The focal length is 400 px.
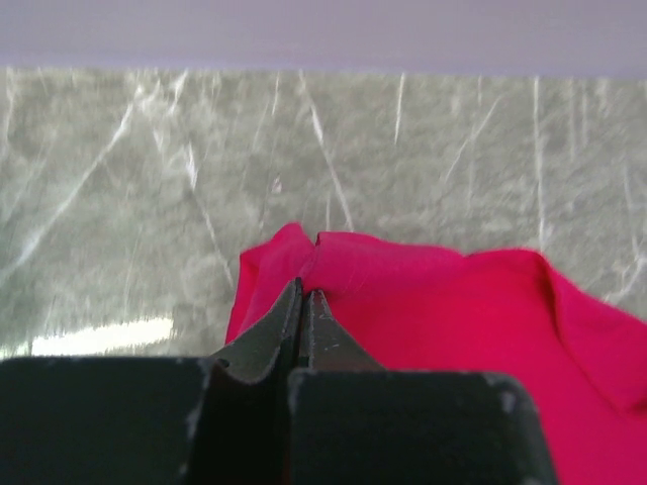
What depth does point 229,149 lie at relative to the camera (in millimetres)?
282

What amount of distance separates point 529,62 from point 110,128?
375mm

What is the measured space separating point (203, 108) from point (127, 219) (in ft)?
0.31

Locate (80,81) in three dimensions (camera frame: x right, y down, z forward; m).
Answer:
(-0.161, -0.109, 0.260)

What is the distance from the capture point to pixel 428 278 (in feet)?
1.03

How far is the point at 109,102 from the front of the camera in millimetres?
263

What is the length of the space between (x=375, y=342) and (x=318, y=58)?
225 millimetres

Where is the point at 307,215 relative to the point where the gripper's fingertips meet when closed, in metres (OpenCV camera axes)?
(-0.005, -0.039, 0.141)

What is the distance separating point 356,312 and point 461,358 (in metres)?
0.10

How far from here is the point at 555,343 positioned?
1.104 ft

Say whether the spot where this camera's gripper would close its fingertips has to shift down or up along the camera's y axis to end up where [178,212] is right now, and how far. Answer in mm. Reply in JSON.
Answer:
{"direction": "up", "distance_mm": 39}

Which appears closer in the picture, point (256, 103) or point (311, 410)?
point (311, 410)

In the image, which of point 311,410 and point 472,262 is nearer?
point 311,410

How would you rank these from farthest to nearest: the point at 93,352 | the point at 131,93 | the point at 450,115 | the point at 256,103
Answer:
1. the point at 450,115
2. the point at 256,103
3. the point at 131,93
4. the point at 93,352

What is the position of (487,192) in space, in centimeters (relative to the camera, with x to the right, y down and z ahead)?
(14.4, -4.6, 34.3)

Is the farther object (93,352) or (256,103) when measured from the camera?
(256,103)

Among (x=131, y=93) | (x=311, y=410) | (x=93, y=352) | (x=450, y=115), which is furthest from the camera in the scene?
(x=450, y=115)

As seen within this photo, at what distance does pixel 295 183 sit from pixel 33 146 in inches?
6.65

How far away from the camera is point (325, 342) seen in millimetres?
90

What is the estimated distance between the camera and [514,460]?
0.03 metres

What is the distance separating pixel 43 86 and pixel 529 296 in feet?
1.29

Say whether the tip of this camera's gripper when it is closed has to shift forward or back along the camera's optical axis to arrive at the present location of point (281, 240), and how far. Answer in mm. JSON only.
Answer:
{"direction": "forward", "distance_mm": 126}

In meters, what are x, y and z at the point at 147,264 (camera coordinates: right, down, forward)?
(-0.112, 0.012, 0.253)

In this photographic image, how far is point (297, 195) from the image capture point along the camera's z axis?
0.29 meters

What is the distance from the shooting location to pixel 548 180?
366 mm

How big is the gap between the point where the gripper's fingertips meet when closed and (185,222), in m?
0.15

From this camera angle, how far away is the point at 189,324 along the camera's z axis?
0.833 feet
